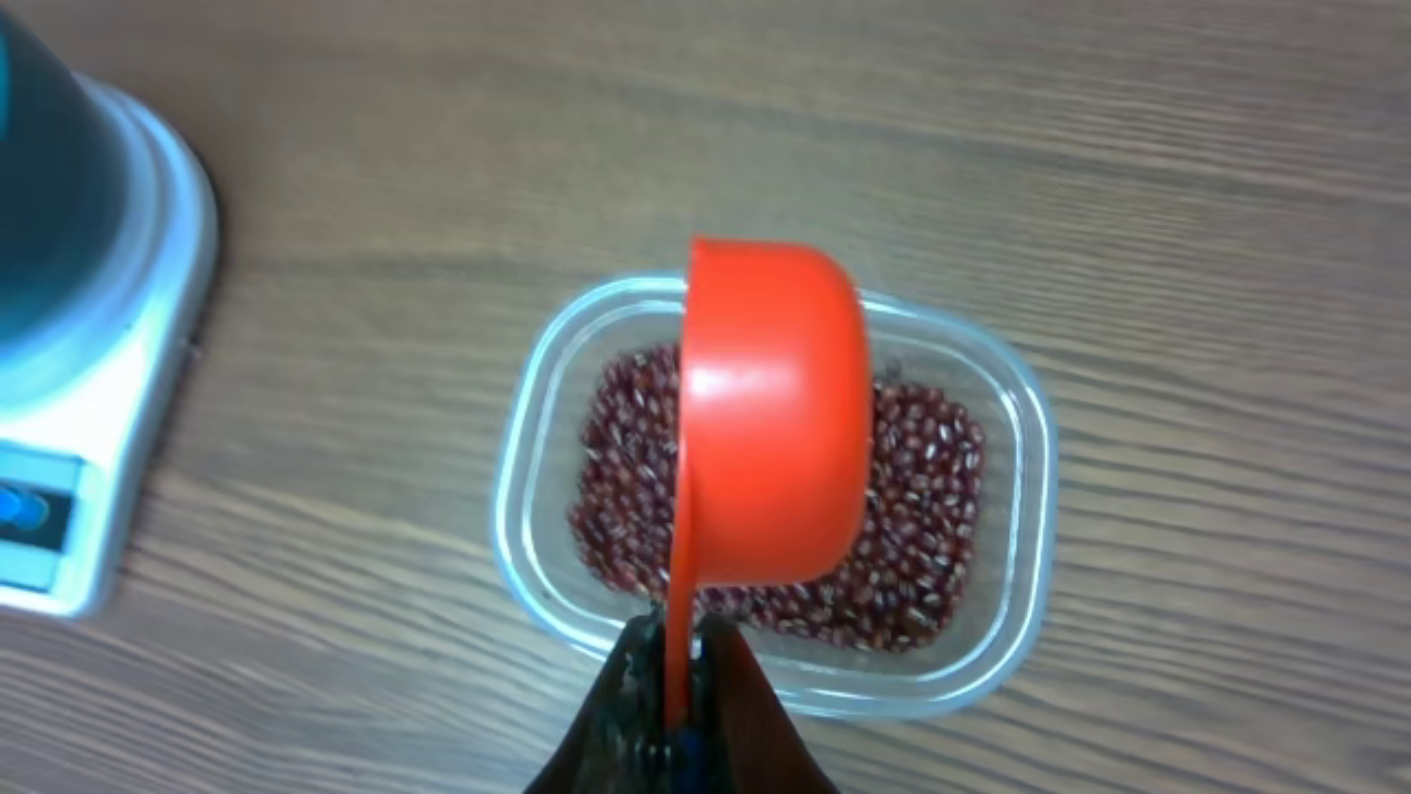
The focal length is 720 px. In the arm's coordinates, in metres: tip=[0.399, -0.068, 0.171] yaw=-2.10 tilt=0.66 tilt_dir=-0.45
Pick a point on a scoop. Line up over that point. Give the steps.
Scoop: pixel (777, 373)
Spot straight below the gripper: (731, 593)
Gap right in the image ~ 0.011 m
Gap up in the image ~ 0.038 m
Image right, in the arm's axes = (cos(yaw), sin(yaw)) = (cos(-2.10), sin(-2.10)) = (-0.505, -0.863)
Image up, in the arm's axes = (-sin(yaw), cos(yaw)) = (0.863, -0.505)
Move = gap right * image right + gap up * image up = 0.011 * (-0.505, -0.863) + 0.038 * (0.863, -0.505) = (0.027, -0.029) m
Goal = tip + move = (0.399, -0.068) + (0.027, -0.029) = (0.426, -0.097) m
Distance to move = sqrt(0.027**2 + (-0.029)**2) = 0.040 m
Lined up already (within 0.02 m)? 0.040 >= 0.02, so no
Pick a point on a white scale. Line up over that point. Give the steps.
White scale: pixel (91, 371)
Spot straight below the gripper: (731, 593)
Gap right in the image ~ -0.262 m
Gap up in the image ~ 0.086 m
Image right, in the arm's axes = (cos(yaw), sin(yaw)) = (cos(-2.10), sin(-2.10)) = (-0.505, -0.863)
Image up, in the arm's axes = (-sin(yaw), cos(yaw)) = (0.863, -0.505)
Move = gap right * image right + gap up * image up = -0.262 * (-0.505, -0.863) + 0.086 * (0.863, -0.505) = (0.207, 0.183) m
Goal = tip + move = (0.399, -0.068) + (0.207, 0.183) = (0.606, 0.115) m
Distance to move = sqrt(0.207**2 + 0.183**2) = 0.276 m
Lined up already (within 0.02 m)? 0.276 >= 0.02, so no
